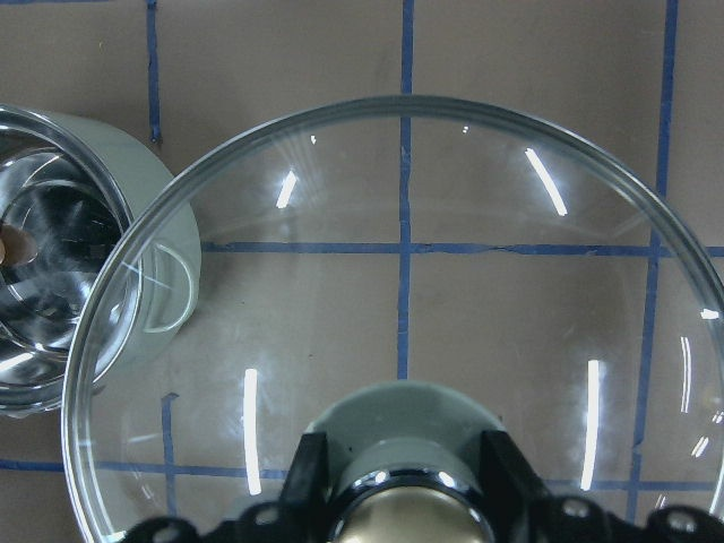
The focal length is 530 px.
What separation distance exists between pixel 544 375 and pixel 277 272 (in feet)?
0.923

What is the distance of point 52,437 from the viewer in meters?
0.558

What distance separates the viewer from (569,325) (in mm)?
509

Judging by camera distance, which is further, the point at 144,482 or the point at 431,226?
the point at 144,482

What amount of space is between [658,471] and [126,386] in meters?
0.548

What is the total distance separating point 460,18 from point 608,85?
14.7cm

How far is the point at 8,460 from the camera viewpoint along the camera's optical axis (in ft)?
1.855

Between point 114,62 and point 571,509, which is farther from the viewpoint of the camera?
point 114,62

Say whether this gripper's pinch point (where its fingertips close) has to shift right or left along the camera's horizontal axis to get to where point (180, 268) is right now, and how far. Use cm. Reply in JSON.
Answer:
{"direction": "left", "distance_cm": 16.2}

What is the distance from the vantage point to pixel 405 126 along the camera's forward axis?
48.1 centimetres

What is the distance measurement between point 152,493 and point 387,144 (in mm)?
437

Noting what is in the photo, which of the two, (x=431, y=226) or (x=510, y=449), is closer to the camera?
(x=510, y=449)

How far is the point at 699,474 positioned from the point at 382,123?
1.518 feet

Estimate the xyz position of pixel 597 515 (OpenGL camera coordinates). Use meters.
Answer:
(0.048, -0.050, -0.107)

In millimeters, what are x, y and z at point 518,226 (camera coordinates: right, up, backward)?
(146, 43, -500)

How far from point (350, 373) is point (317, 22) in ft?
1.111

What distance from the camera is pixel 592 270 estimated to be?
0.501 metres

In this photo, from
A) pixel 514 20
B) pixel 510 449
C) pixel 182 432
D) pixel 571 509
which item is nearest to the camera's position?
pixel 571 509

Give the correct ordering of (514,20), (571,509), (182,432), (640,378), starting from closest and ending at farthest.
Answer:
(571,509) < (514,20) < (640,378) < (182,432)

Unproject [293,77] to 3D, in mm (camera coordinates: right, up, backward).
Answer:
(-67, 183, -496)

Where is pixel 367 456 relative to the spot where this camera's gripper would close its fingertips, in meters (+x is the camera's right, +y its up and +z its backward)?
(-0.011, 0.008, 0.019)

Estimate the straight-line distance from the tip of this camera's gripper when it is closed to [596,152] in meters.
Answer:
0.123

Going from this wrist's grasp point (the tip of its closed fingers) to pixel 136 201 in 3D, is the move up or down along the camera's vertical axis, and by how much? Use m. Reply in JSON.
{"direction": "up", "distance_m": 0.111}

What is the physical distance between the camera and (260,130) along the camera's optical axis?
0.597 ft

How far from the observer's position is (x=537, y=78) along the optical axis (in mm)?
483

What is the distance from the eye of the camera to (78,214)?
484 millimetres

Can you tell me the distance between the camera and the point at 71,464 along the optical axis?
19.4 cm
